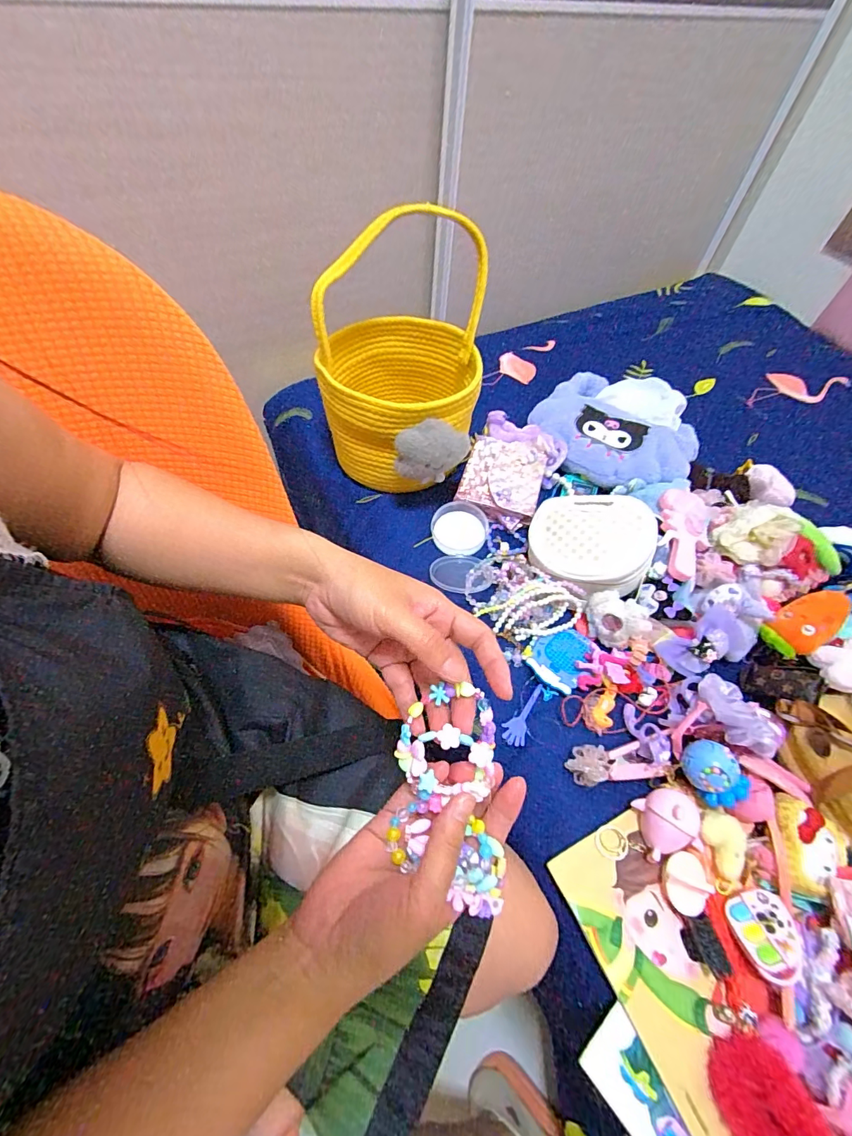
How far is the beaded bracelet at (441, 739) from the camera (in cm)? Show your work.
Edge pixels: (441, 683), (441, 805)
Actual span ≈ 7.6 cm
Span in the image = 805 - 683 = 122 px
Focal length ≈ 440 px
Depth = focal length · actual span / span in the image = 440 · 7.6 / 122 = 27.4 cm
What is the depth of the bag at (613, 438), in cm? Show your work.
Edge pixels: (529, 424), (690, 424)
Actual span ≈ 26.5 cm
Span in the image = 690 - 529 = 161 px
Depth = focal length · actual span / span in the image = 440 · 26.5 / 161 = 72.4 cm
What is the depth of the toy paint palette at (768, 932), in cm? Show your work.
Edge pixels: (737, 893), (793, 985)
Actual span ≈ 9.5 cm
Span in the image = √((793 - 737)² + (985 - 893)²) = 108 px
Depth = focal length · actual span / span in the image = 440 · 9.5 / 108 = 38.7 cm
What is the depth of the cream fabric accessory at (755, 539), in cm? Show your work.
Edge pixels: (709, 532), (800, 532)
Actual span ≈ 11.5 cm
Span in the image = 800 - 709 = 91 px
Depth = focal length · actual span / span in the image = 440 · 11.5 / 91 = 55.6 cm
